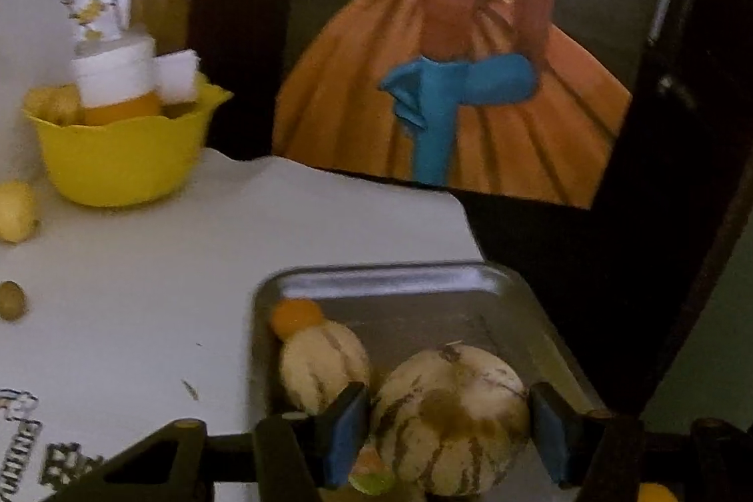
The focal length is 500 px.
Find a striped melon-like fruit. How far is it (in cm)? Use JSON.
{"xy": [449, 424], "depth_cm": 13.6}
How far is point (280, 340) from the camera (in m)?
0.302
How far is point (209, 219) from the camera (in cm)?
41.7
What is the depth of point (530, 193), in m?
0.899
